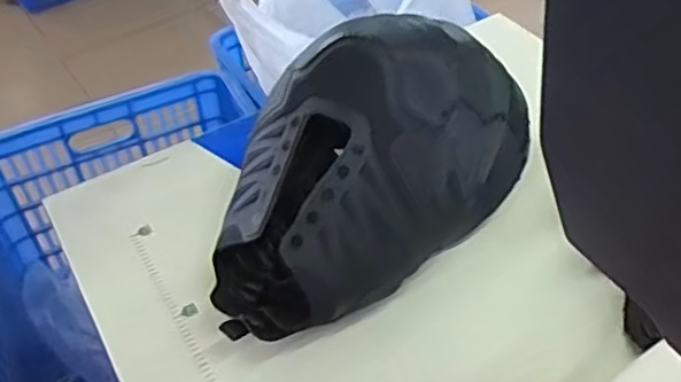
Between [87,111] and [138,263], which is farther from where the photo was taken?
[87,111]

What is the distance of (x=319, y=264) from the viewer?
0.496 meters

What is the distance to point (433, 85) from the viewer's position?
511 millimetres

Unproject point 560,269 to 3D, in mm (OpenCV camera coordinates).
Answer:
(173, 61, 562)

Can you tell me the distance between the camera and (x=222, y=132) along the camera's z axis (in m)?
0.700

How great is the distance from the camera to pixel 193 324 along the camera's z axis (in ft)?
1.765

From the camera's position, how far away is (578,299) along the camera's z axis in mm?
548

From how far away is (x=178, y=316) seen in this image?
54.6cm

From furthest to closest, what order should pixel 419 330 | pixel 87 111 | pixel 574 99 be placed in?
pixel 87 111 → pixel 419 330 → pixel 574 99

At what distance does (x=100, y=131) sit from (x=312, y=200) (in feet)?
2.132

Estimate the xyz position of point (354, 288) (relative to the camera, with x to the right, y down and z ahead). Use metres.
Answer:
(0.010, 0.069, 0.507)

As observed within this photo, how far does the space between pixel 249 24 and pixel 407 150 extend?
51.4 cm

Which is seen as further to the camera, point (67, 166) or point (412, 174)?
point (67, 166)

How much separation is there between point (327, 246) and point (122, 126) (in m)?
0.659

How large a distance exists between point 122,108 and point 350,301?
0.652 metres

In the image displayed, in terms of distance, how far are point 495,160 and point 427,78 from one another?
3.63 inches

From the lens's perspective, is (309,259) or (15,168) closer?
(309,259)

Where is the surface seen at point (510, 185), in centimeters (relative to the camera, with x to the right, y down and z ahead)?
(14.3, -0.5, 60.2)

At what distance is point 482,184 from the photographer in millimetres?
548

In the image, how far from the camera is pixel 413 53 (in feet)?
1.687

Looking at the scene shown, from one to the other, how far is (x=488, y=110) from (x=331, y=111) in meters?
0.131

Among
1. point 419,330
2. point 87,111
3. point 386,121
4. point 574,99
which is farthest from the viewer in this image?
point 87,111

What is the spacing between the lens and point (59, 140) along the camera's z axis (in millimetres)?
1021
